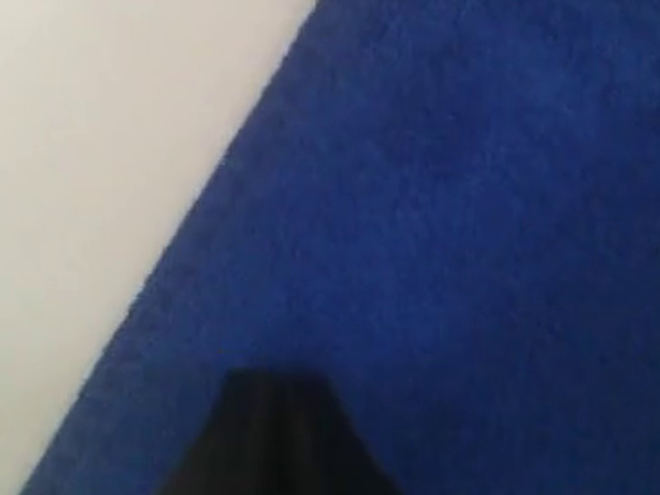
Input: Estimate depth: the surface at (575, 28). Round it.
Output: About 11cm.
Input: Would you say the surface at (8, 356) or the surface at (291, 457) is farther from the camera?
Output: The surface at (8, 356).
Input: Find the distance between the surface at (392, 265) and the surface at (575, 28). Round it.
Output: About 4cm.
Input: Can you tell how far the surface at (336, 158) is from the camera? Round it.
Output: About 12cm.
